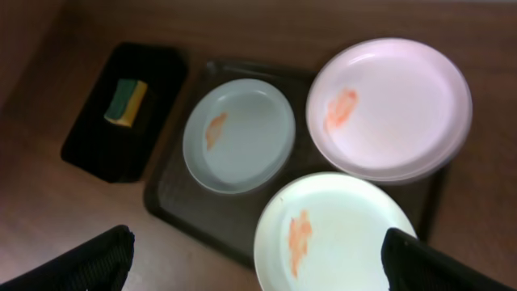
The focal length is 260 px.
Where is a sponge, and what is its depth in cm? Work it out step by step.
Pixel: (132, 88)
Edges: (116, 124), (135, 79)
Apparent span = sqrt((135 - 116)**2 + (124 - 79)**2) = 49 px
Real span ~ 9.5 cm
Distance from the camera = focal length * real span / apparent span = 260 * 9.5 / 49 = 50.4 cm
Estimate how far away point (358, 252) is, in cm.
31.8
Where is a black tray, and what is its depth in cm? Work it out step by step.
Pixel: (108, 149)
Edges: (94, 175), (158, 47)
Apparent span = sqrt((158 - 94)**2 + (175 - 47)**2) = 143 px
Real span ~ 27.3 cm
Distance from the camera = focal length * real span / apparent span = 260 * 27.3 / 143 = 49.6 cm
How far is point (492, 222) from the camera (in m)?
0.284
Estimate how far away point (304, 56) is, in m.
0.435
